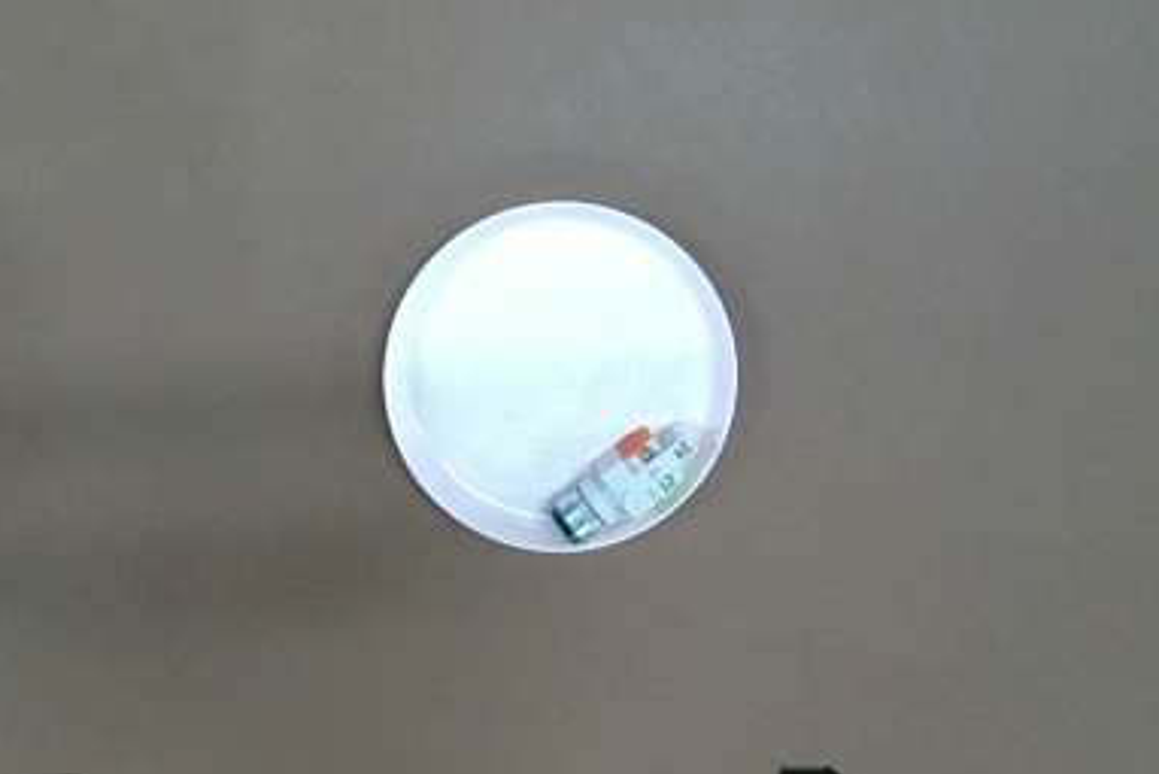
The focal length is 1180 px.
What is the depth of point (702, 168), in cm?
61.7
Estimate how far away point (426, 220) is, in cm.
61.9
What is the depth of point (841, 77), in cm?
61.1
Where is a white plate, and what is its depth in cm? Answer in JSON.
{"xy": [559, 329], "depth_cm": 62.4}
